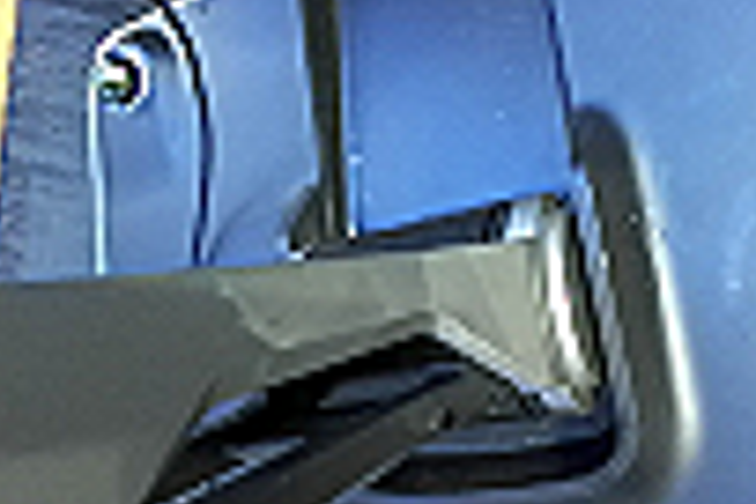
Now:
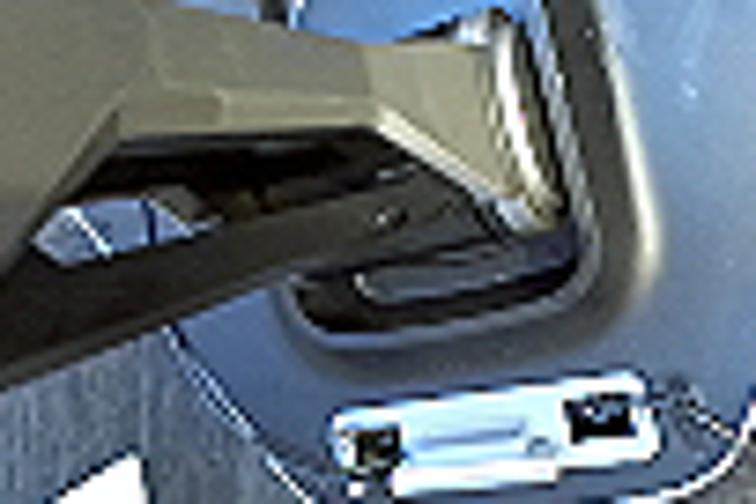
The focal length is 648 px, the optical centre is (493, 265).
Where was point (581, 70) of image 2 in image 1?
[626, 254]
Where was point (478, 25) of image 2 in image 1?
[530, 211]
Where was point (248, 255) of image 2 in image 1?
[308, 496]
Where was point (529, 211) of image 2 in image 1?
[570, 396]
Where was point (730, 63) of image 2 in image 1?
out of view
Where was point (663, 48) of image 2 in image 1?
[708, 238]
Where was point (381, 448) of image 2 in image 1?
out of view
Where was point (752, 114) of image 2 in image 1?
out of view
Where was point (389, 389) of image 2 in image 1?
out of view
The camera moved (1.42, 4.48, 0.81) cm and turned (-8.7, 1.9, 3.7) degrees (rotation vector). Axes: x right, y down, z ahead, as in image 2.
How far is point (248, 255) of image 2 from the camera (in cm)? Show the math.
Same point in image 1: (308, 496)
Lens distortion: small
With the camera's turn undone = (308, 496) rotated by (8.7, -1.9, -3.7) degrees = (305, 403)
Disparity in y = 403 − 255 = 148 px
Pixels from centre = 403 − 265 = 138 px
Depth = (focal length × move down − pixels from centre × move ahead) / disparity = (648 × 4.48 − 138 × 0.81) / 148 = (2903.04 − 111.78) / 148 = 2791.26 / 148 = 18.9 cm
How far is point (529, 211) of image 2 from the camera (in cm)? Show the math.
Same point in image 1: (570, 396)
Lens distortion: small
With the camera's turn undone = (570, 396) rotated by (8.7, -1.9, -3.7) degrees = (552, 291)
Disparity in y = 291 − 211 = 80 px
Pixels from centre = 291 − 265 = 26 px
Depth = (focal length × move down − pixels from centre × move ahead) / disparity = (648 × 4.48 − 26 × 0.81) / 80 = (2903.04 − 21.06) / 80 = 2881.98 / 80 = 36.0 cm
